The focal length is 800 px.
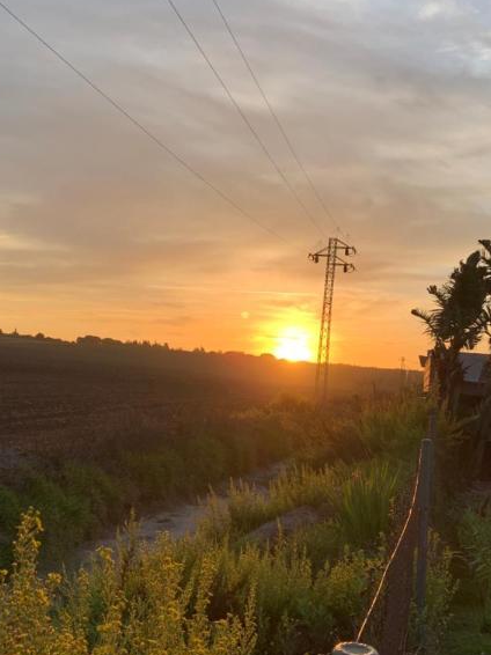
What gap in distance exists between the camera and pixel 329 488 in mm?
11006

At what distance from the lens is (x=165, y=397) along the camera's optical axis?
128 feet

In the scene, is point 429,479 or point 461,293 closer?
point 429,479

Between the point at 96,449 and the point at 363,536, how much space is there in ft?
26.0

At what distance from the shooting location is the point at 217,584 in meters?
6.95

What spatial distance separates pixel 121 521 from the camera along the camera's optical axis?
1388 centimetres

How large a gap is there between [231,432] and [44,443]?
671cm

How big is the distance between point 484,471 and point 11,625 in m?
18.1

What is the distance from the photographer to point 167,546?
20.8 feet

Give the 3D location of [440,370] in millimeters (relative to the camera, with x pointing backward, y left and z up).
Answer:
(-22642, -5573, -1254)

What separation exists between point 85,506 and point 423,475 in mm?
8026

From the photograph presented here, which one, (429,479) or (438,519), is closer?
(429,479)

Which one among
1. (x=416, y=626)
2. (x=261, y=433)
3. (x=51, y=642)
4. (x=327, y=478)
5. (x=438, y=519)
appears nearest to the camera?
(x=51, y=642)

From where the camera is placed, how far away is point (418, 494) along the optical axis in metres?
6.27

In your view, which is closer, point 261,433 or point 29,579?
point 29,579

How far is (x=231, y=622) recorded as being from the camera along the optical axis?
6402 millimetres

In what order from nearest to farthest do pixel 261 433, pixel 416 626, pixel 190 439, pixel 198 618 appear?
pixel 198 618
pixel 416 626
pixel 190 439
pixel 261 433

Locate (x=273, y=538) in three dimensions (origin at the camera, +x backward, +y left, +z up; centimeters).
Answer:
(-964, -35, -257)

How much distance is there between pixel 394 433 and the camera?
15002mm

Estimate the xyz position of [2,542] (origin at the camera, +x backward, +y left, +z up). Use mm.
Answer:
(-10660, 3235, -2874)

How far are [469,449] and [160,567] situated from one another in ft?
51.4

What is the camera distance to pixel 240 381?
3029 inches

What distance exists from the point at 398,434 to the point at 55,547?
644cm
